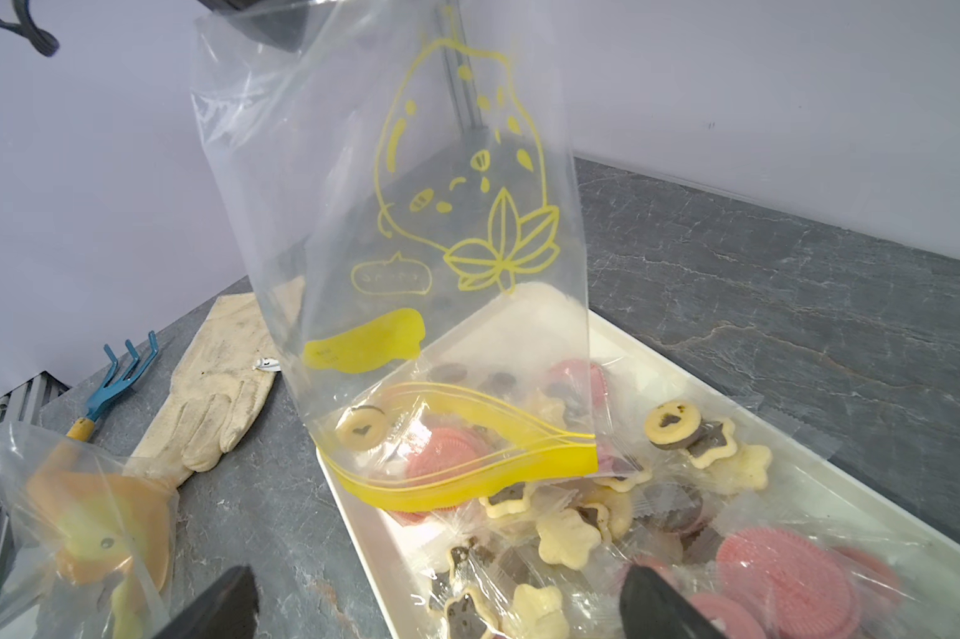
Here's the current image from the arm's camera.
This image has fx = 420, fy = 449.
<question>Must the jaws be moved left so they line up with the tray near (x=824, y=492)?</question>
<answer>No.</answer>
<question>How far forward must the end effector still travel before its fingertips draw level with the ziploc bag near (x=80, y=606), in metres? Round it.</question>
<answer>0.12 metres.</answer>
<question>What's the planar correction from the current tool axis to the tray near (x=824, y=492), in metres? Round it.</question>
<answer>0.19 metres to the right, then 0.06 metres down.</answer>
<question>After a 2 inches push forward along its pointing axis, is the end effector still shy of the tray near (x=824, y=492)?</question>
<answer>Yes.</answer>
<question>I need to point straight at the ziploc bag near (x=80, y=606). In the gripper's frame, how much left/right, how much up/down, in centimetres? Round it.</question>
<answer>24 centimetres to the left, then 18 centimetres down.</answer>
